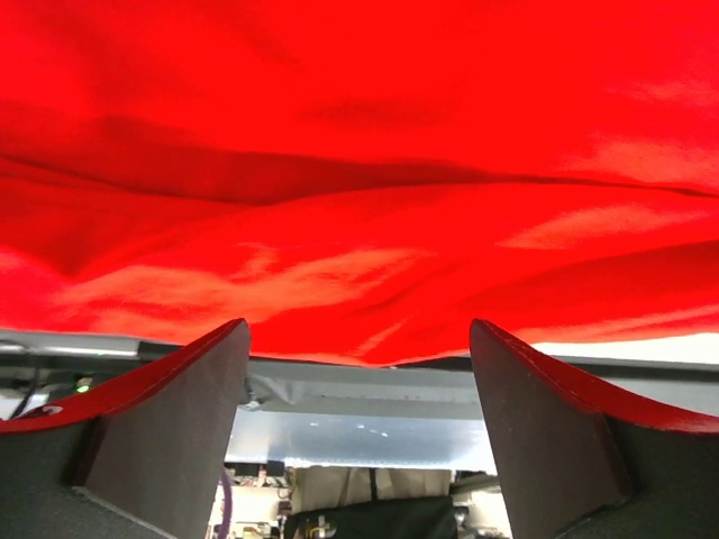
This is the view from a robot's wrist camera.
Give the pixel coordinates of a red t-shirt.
[360, 168]
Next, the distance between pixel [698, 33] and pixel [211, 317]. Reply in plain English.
17.9 centimeters or so.
